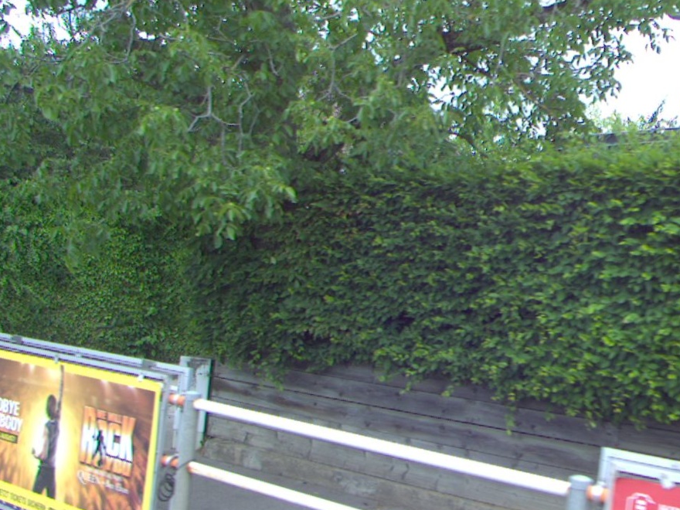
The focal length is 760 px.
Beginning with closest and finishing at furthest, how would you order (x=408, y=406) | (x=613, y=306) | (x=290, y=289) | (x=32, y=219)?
(x=613, y=306) < (x=408, y=406) < (x=290, y=289) < (x=32, y=219)

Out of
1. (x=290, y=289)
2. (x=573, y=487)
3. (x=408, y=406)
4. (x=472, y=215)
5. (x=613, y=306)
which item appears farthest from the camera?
(x=290, y=289)

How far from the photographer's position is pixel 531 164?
17.1ft

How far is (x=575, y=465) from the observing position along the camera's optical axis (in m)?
5.07

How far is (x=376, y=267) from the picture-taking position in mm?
6040

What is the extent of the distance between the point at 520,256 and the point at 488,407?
1177 millimetres

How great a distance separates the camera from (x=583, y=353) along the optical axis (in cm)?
483

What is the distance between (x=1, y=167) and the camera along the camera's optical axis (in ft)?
22.1

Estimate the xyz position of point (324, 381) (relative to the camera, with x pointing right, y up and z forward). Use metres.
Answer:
(-0.12, -1.05, 6.68)

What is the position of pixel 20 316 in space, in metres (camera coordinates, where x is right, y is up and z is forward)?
(-6.02, -1.22, 16.23)

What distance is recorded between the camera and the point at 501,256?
17.3 ft

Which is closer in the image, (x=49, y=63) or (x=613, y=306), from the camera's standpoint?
(x=613, y=306)

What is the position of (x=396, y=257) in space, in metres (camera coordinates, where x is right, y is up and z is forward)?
(0.44, -0.02, 5.92)

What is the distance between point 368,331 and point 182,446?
2.67m

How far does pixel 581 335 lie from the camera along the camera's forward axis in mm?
4868

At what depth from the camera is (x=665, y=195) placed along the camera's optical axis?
15.2 feet

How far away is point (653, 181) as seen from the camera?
15.4 feet

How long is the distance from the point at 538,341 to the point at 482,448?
102 centimetres

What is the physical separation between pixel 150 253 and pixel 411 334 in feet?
42.4

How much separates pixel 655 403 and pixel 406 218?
2333 millimetres

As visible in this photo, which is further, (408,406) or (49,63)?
(408,406)

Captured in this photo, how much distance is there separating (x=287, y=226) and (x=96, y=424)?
2.87 metres

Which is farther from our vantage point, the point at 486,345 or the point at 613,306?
the point at 486,345
